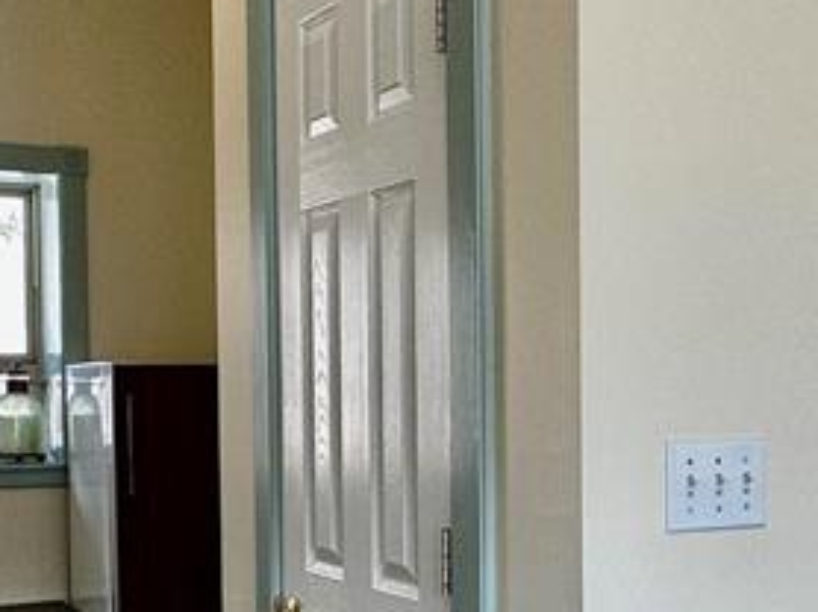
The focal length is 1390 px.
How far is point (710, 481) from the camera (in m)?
1.768
